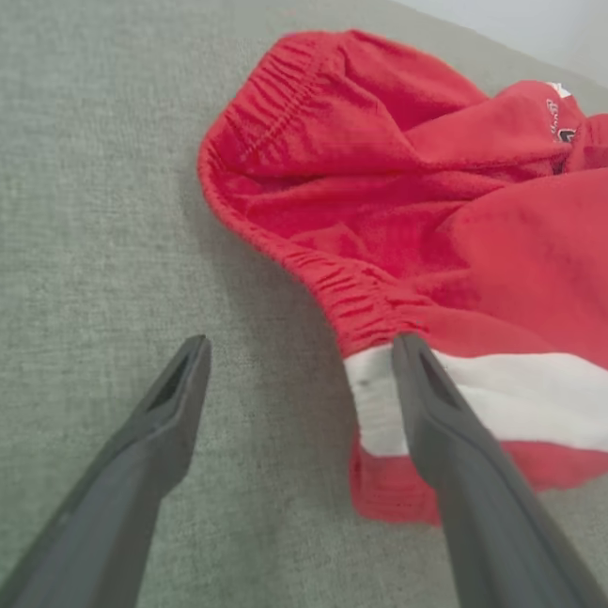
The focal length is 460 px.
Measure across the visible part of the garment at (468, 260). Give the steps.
Physical size ~ 17.2 cm
Opposite edges: (358, 32), (577, 485)
Apparent size = sqrt((577 - 358)**2 + (485 - 32)**2) = 503 px
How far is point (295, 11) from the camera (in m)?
0.25
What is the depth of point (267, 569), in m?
0.12
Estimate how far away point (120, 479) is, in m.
0.07
